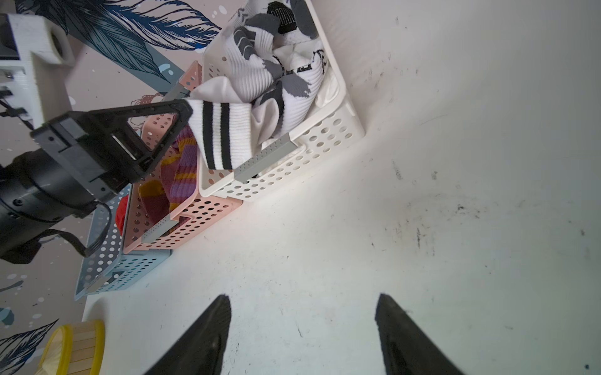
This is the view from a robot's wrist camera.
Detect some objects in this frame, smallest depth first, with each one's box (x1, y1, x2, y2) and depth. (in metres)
1. white plastic basket: [198, 0, 364, 201]; 0.211 m
2. gray and white sock: [255, 40, 327, 138]; 0.257 m
3. gray and white sock: [224, 13, 284, 103]; 0.294 m
4. pink plastic basket: [123, 61, 242, 254]; 0.318 m
5. blue plastic basket: [75, 185, 172, 300]; 0.354 m
6. yellow wooden basket: [35, 320, 105, 375]; 0.439 m

